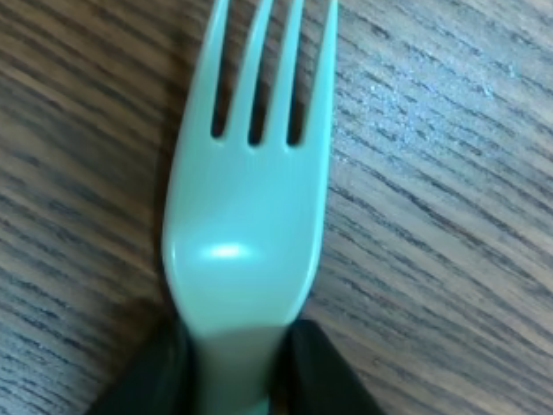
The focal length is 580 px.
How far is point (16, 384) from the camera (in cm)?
9.7
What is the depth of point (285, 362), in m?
0.09
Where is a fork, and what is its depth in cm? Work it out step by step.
Pixel: (244, 212)
Edge pixels: (164, 212), (323, 229)
Span in the image = sqrt((323 - 164)**2 + (229 - 212)**2) = 160 px
True span ~ 2.5 cm
Depth = focal length * true span / span in the image = 580 * 2.5 / 160 = 9.1 cm
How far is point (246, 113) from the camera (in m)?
0.09
